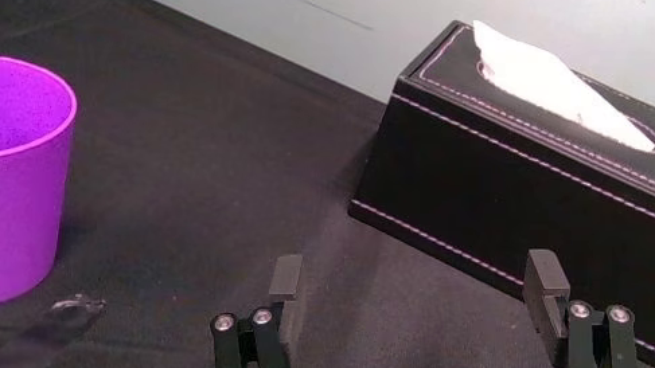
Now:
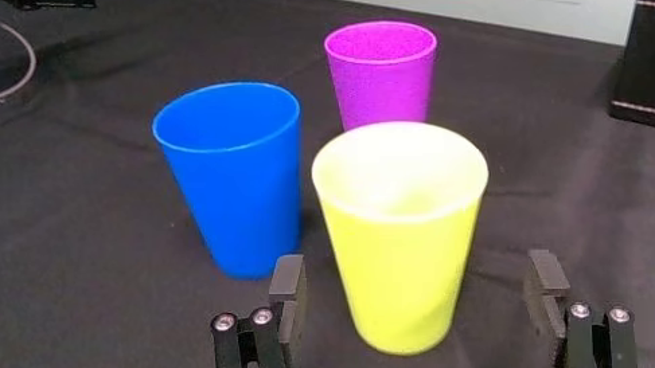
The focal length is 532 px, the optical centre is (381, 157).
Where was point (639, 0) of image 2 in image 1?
[395, 93]
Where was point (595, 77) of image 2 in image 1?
[348, 148]
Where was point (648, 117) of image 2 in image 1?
[388, 225]
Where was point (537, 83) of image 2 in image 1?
[276, 147]
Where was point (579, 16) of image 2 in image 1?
[368, 42]
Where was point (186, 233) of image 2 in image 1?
out of view
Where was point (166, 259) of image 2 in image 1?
out of view
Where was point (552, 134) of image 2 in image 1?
[267, 237]
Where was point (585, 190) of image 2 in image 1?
hidden
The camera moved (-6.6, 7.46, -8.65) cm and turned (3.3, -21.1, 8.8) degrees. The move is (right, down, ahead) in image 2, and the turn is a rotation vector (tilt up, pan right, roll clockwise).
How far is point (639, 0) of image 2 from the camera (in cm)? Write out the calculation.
Same point in image 1: (395, 93)
Lens distortion: small
Without the rotation = (395, 93) rotated by (-3.3, 21.1, -8.8) degrees = (592, 103)
Parallax in y = 103 - 0 = 103 px
Pixels from centre = 103 - 157 = -54 px
Depth = (focal length * move down - pixels from centre * move ahead) / parallax = (532 * 7.46 - (-54) * (-8.65)) / 103 = (3968.72 - 467.1) / 103 = 3501.62 / 103 = 34.0 cm
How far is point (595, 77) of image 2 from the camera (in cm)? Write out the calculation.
Same point in image 1: (348, 148)
Lens distortion: small
Without the rotation = (348, 148) rotated by (-3.3, 21.1, -8.8) degrees = (550, 169)
Parallax in y = 169 - 77 = 92 px
Pixels from centre = 169 - 157 = 12 px
Depth = (focal length * move down - pixels from centre * move ahead) / parallax = (532 * 7.46 - 12 * (-8.65)) / 92 = (3968.72 - (-103.8)) / 92 = 4072.52 / 92 = 44.3 cm
